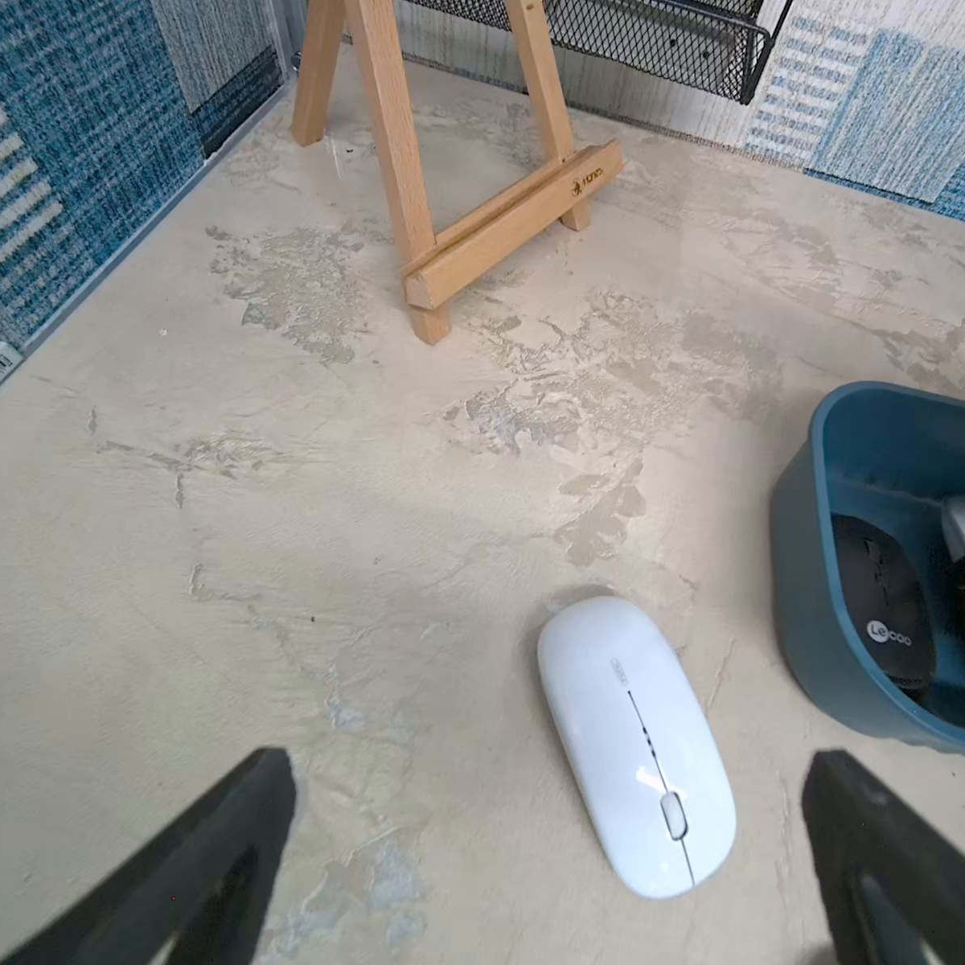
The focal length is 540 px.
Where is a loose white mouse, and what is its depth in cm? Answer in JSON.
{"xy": [636, 743], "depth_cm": 20.9}
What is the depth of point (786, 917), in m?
0.214
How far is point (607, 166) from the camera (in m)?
0.360
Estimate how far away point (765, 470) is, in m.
0.322
